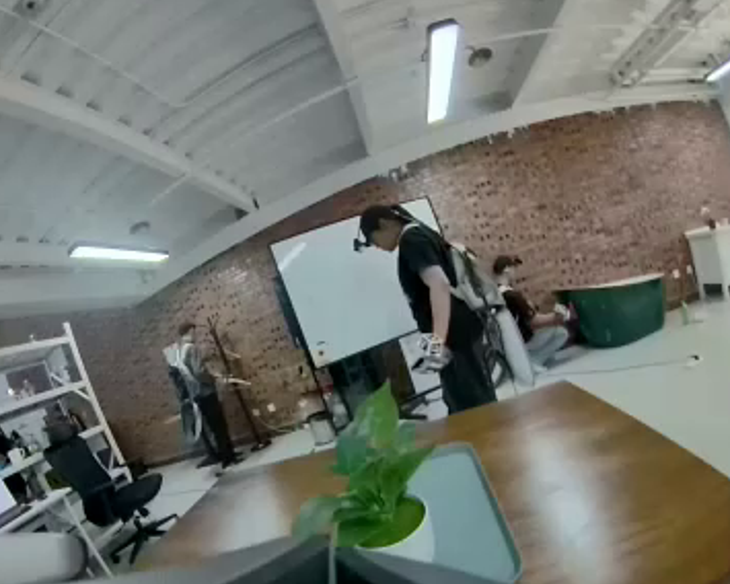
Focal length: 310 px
Prompt: I want to know how far the spot at pixel (307,416) is from the camera. Measure in metres.
Response: 3.22

Prompt: Let me know the depth of the spot at pixel (490,389). Measure in metres.
Response: 1.41

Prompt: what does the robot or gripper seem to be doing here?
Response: handling or placing a potted plant

Prompt: What's the camera's distance to the potted flower at (375,480) (metres)?
Response: 0.28

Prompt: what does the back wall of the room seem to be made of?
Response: it seems to be made of reddish-brown bricks.

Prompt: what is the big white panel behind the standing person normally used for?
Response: it looks like a whiteboard or screen, normally used for writing on or showing things to a group.

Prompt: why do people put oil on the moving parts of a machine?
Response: oil cuts down friction so the parts move smoothly and wear out more slowly.

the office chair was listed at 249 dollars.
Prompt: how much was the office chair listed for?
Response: 249 dollars

